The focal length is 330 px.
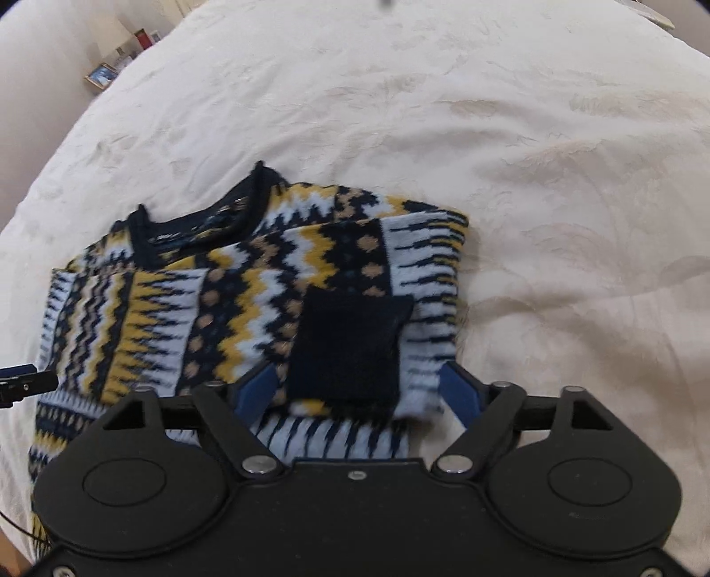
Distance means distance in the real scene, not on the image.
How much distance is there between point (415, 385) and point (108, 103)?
40.06 inches

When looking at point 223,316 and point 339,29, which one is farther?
point 339,29

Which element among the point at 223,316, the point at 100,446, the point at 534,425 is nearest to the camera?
the point at 100,446

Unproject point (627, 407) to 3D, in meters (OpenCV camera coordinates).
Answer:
(0.144, 0.062, 0.126)

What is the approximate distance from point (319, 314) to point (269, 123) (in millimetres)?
253

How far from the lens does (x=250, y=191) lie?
0.25m

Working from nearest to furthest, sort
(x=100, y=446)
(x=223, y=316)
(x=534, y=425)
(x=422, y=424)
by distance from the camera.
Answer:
1. (x=100, y=446)
2. (x=534, y=425)
3. (x=422, y=424)
4. (x=223, y=316)

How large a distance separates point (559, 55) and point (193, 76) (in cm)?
62.4

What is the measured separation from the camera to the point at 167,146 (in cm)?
37.3

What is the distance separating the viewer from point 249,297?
0.706ft

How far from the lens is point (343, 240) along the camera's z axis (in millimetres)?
206

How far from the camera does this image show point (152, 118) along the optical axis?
1.436ft

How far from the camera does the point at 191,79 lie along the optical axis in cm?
47.1

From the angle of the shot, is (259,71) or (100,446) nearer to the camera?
(100,446)

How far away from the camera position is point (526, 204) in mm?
202

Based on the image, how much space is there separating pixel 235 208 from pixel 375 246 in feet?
0.42

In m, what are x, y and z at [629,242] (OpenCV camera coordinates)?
(0.173, -0.032, 0.157)

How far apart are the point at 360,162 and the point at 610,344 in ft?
0.75

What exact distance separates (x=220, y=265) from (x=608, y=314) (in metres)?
0.26

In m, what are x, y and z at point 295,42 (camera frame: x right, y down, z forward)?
(-0.110, -0.422, 0.431)

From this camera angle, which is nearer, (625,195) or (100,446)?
(100,446)

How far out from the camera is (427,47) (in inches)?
13.14

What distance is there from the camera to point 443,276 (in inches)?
7.03
